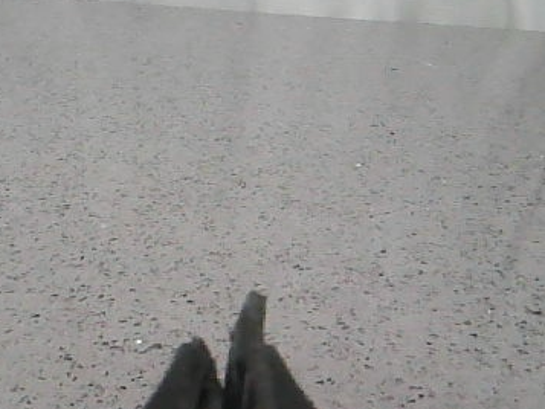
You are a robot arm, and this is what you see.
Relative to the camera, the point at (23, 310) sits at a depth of 26.0 centimetres.
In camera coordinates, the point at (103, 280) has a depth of 28.3 centimetres.
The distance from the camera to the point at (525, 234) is 34.6 centimetres.
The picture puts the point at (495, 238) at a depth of 34.0 centimetres.
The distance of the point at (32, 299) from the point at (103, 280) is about 2.8 centimetres.
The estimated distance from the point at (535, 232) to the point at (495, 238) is 2.1 centimetres.
